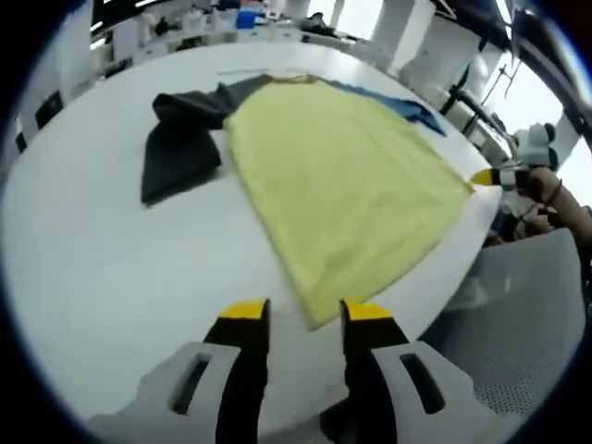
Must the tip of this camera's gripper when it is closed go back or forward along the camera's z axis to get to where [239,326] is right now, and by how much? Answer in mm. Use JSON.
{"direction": "back", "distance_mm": 46}

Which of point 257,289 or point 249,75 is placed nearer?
point 257,289

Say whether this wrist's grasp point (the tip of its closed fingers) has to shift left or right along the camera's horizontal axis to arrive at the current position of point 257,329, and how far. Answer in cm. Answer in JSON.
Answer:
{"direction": "left", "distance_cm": 1.8}

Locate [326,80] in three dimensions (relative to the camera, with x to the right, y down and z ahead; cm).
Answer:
(5.4, -33.2, 38.7)

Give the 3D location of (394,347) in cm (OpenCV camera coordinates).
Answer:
(3.7, 5.2, 6.0)

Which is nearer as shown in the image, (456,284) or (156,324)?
(156,324)

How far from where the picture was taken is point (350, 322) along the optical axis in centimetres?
8.4

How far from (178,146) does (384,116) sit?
13.97 inches

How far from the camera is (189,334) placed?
0.100m

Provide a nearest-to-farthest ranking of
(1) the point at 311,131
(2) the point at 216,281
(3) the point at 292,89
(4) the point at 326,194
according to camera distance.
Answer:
(2) the point at 216,281 < (4) the point at 326,194 < (1) the point at 311,131 < (3) the point at 292,89

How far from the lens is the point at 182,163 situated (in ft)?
0.558

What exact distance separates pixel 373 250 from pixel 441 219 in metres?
0.126

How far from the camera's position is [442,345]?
119mm

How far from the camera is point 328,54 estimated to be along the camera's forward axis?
26.96 inches

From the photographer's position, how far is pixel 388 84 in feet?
1.834

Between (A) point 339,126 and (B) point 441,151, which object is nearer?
(A) point 339,126

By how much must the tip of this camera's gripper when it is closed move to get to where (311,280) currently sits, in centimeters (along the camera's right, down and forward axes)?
(0.8, -0.5, 1.5)

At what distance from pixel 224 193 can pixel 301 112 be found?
17.9 cm

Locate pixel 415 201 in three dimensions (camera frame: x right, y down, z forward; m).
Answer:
(0.136, -0.021, 0.211)

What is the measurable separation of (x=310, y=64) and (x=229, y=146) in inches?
19.69

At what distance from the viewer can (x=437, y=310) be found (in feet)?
0.461

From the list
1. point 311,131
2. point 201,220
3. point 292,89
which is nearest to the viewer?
point 201,220

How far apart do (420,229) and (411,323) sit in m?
0.102

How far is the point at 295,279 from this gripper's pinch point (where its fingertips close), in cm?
1.6

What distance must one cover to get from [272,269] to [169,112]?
21.7cm

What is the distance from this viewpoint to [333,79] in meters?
0.419

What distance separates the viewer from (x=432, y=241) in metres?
0.184
